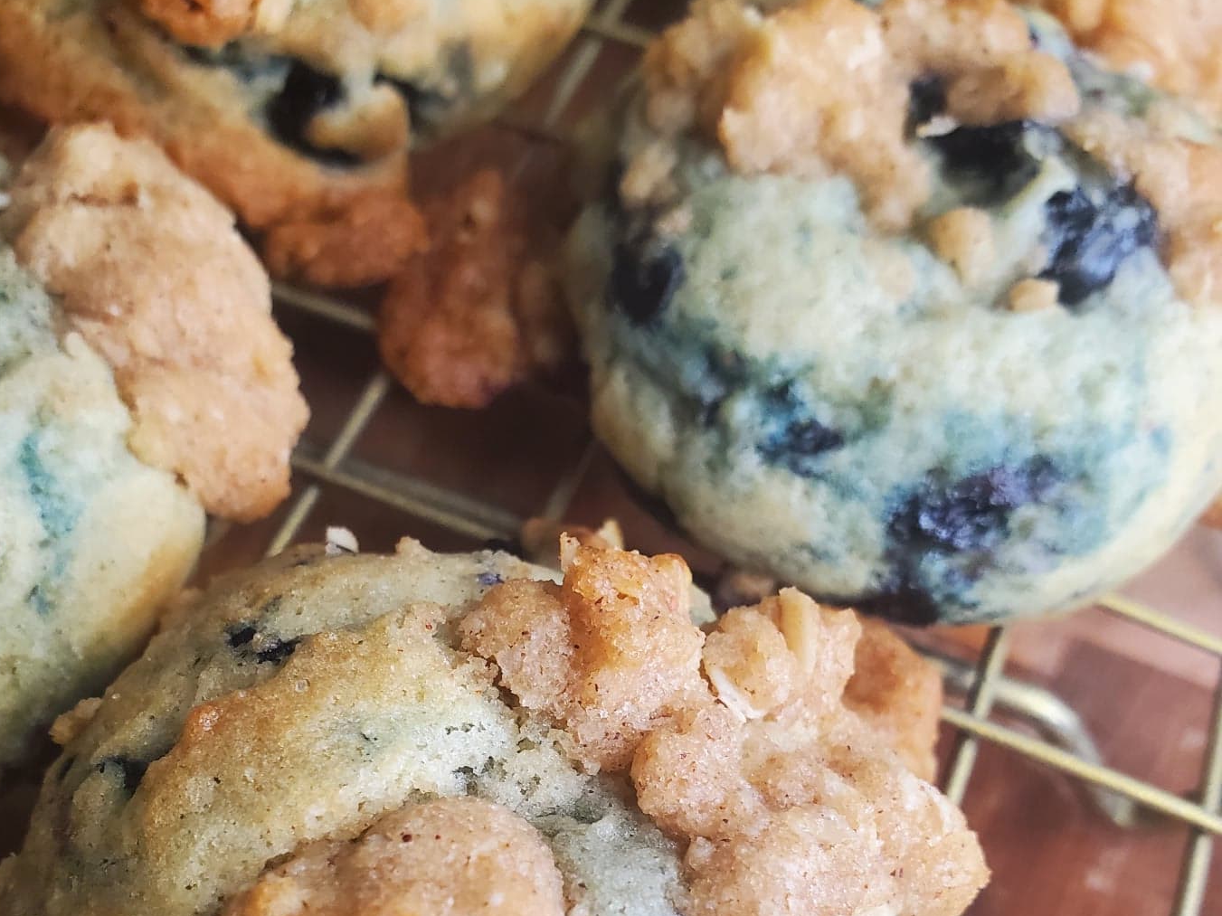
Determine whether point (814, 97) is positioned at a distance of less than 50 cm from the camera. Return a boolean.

True

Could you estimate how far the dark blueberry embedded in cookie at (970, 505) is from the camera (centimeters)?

21.0

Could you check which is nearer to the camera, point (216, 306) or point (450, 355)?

point (216, 306)

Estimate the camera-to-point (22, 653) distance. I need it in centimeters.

19.6

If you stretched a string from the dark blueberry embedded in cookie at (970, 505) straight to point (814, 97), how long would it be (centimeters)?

3.8

